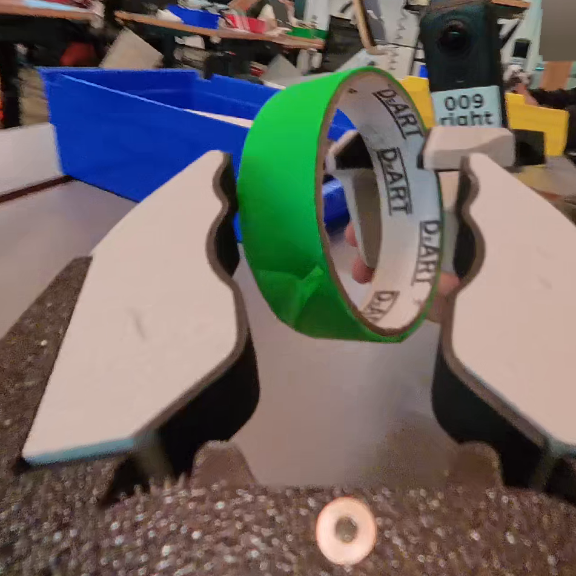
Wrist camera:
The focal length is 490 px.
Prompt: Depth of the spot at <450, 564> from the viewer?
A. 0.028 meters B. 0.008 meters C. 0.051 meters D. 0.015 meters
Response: C

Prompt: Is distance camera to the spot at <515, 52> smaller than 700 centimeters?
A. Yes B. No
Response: A

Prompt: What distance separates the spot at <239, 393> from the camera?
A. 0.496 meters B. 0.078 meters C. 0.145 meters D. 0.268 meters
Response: B

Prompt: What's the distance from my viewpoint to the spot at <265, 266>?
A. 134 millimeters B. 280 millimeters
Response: A

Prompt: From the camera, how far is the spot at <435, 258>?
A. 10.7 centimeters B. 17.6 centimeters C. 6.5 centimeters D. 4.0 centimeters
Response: B

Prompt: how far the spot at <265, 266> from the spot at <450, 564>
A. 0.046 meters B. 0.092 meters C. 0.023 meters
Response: B

